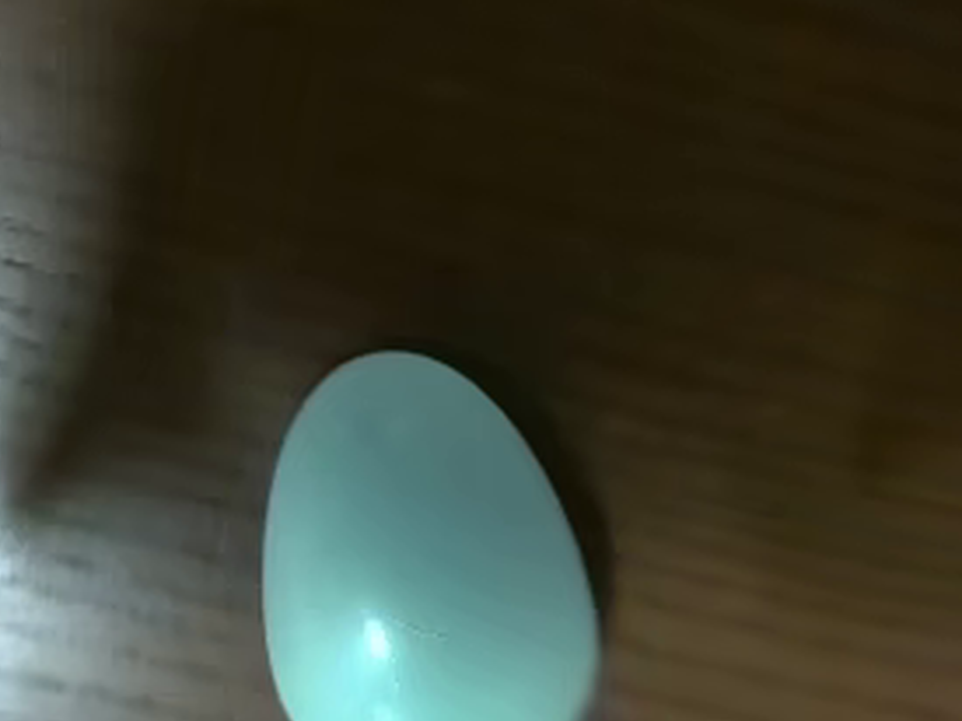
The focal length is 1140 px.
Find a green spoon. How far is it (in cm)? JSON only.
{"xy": [432, 628], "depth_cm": 11.3}
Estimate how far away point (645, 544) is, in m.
0.121
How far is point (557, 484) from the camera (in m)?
0.118
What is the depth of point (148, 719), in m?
0.129
